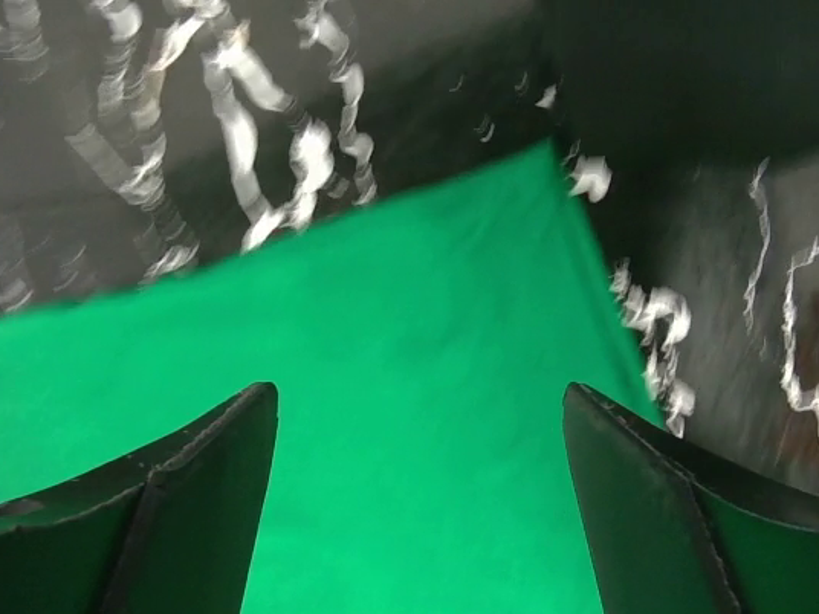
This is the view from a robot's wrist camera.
Question: Tell me the along-axis distance from the gripper's tips to the green cloth at [424, 329]. I need it in cm.
Answer: 6.4 centimeters

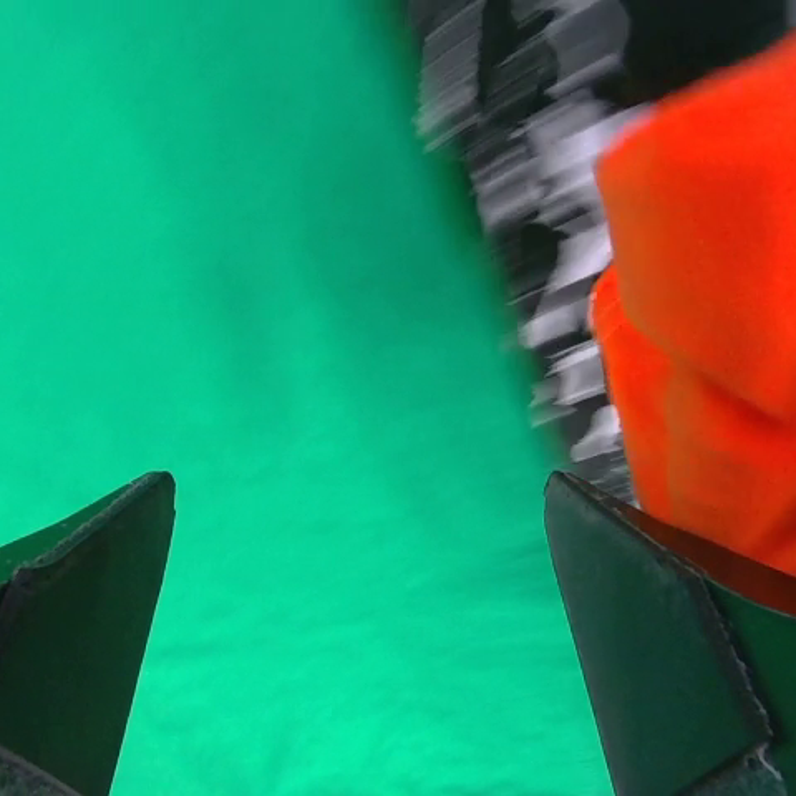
Question: Tell me the along-axis distance from the gripper's tips to the orange shirt at [707, 314]. I need it in cm.
Answer: 2.4 centimeters

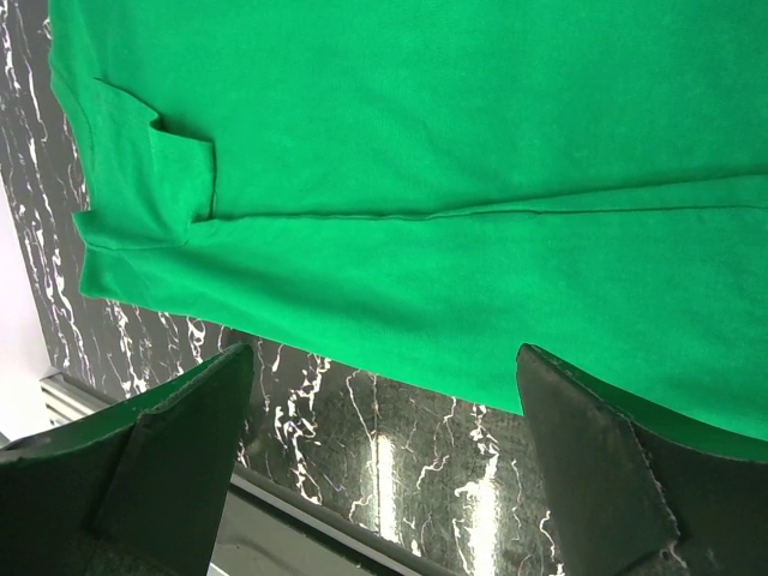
Question: Tell me the along-axis distance from the gripper's tips to the green cloth at [403, 191]. I need it in cm.
Answer: 13.8 centimeters

